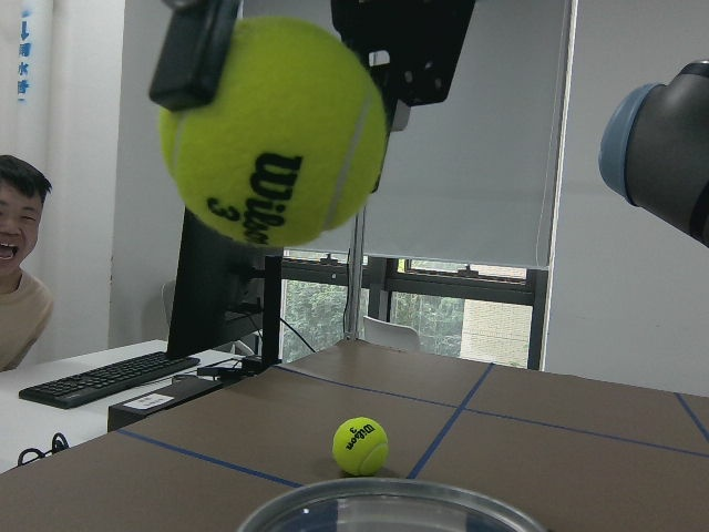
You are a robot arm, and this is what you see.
camera depth of the spot at pixel [182, 243]:
1.0m
the spot at pixel [348, 326] vs the spot at pixel [133, 327] nearer camera:
the spot at pixel [348, 326]
depth reading for the spot at pixel [72, 227]:
2.2m
